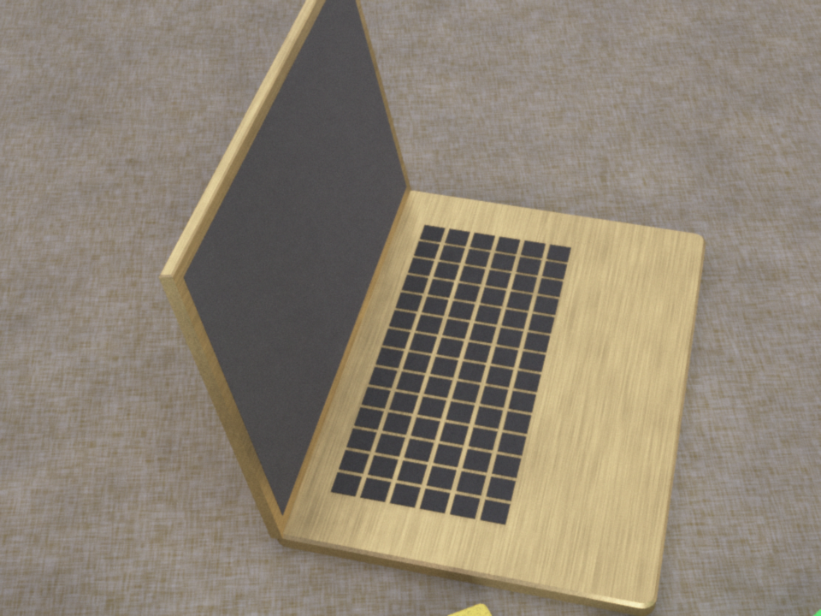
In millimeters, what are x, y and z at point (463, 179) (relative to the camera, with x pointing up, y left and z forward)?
(102, -42, 1167)

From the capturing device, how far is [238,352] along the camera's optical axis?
0.84m

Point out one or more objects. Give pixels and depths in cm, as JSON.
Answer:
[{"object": "laptop", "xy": [432, 348], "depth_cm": 101.3}]

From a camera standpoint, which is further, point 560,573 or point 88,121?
point 88,121

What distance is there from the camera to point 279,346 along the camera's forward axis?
0.89 metres

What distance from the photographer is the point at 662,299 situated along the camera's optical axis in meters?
1.05

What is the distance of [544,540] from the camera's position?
0.90 metres

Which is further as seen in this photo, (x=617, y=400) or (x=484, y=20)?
(x=484, y=20)

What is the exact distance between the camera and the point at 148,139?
1.20 m

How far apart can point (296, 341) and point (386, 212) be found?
7.61 inches

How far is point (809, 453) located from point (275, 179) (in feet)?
1.27

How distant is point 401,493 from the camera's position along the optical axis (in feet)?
3.02

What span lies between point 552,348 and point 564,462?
102mm

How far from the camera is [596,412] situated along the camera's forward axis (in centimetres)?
97.2

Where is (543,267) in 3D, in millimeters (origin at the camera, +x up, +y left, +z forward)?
(30, -97, 1074)

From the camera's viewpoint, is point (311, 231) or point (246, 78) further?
point (246, 78)

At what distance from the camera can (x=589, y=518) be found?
2.979 feet

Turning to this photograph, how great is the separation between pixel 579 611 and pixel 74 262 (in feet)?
1.52
